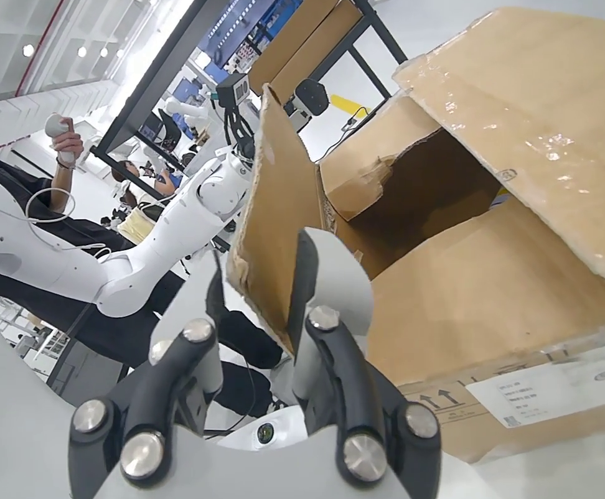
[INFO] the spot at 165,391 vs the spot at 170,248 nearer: The spot at 165,391
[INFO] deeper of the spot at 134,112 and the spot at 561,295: The spot at 134,112
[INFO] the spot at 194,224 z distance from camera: 0.50 metres
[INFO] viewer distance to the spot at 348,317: 0.10 metres
